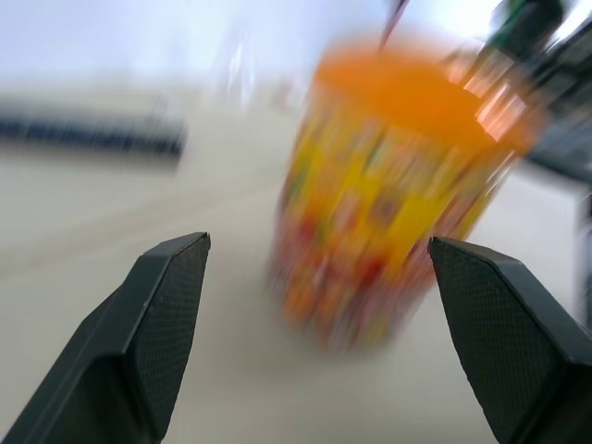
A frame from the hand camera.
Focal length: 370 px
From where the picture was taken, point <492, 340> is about 7.3 centimetres away.
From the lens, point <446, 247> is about 9.7 centimetres away.
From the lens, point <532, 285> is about 6.9 centimetres away.
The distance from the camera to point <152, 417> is 6.4 centimetres.
